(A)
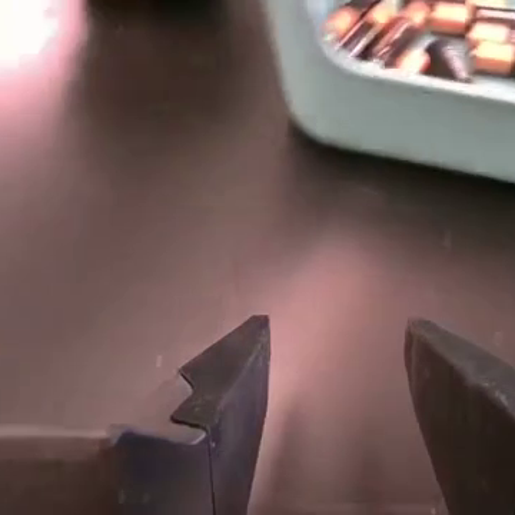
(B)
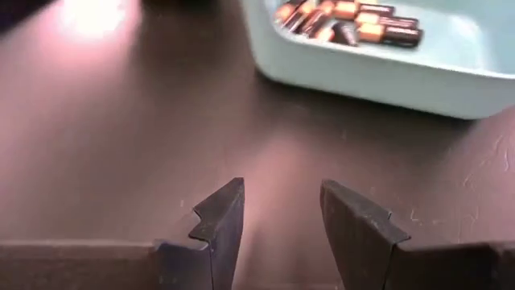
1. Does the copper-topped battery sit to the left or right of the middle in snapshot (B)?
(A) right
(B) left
(A) right
